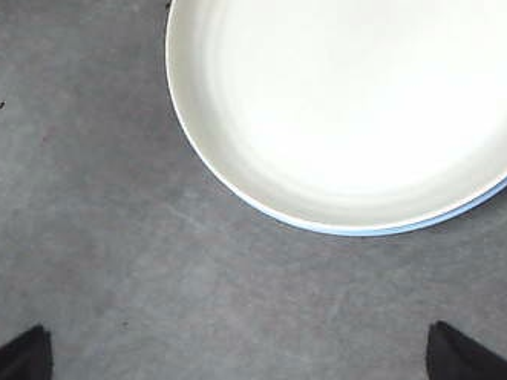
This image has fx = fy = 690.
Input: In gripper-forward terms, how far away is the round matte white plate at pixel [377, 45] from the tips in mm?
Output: 260 mm
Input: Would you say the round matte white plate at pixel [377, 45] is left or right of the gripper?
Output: right
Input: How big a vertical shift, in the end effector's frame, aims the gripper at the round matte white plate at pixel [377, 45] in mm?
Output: up 8 mm
